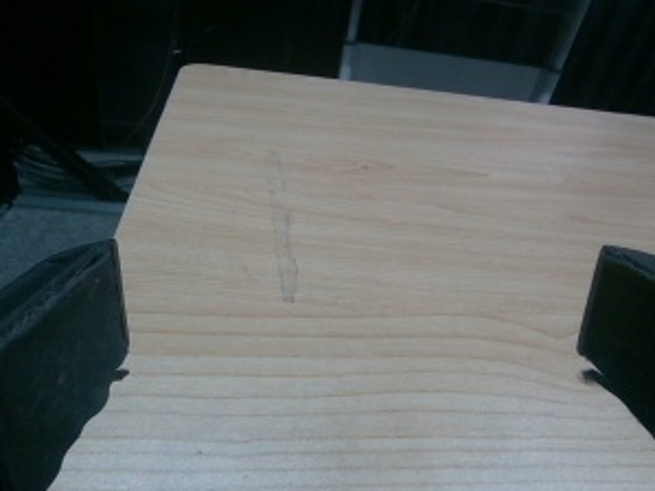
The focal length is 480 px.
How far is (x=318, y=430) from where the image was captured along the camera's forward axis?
0.157m

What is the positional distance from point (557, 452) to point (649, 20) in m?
1.755

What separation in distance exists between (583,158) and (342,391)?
35.0 centimetres

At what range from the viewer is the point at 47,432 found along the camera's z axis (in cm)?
6.3

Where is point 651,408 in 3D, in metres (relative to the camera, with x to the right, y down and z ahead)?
(0.051, 0.026, 0.077)

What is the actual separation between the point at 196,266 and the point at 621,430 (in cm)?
18.2

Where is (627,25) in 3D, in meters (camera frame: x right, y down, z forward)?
(0.915, -0.674, 1.481)

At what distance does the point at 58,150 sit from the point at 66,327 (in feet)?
3.894

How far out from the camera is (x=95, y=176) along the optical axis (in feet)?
3.710

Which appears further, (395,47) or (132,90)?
(395,47)

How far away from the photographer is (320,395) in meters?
0.169

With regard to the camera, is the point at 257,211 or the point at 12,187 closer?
the point at 257,211

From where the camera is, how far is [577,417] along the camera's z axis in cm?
18.1

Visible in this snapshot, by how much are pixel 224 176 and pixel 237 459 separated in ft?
0.599

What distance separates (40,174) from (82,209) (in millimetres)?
174

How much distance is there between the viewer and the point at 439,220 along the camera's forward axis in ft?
0.940

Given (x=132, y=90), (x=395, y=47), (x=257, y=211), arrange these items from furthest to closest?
(x=395, y=47)
(x=132, y=90)
(x=257, y=211)

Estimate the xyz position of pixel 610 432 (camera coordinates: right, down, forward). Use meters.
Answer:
(0.103, 0.069, 0.177)

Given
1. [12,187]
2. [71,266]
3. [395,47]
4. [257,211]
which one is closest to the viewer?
[71,266]

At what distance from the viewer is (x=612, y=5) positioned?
4.754ft

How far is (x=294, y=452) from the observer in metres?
0.149

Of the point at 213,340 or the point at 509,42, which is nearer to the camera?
the point at 213,340

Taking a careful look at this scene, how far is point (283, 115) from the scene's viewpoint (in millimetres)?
388
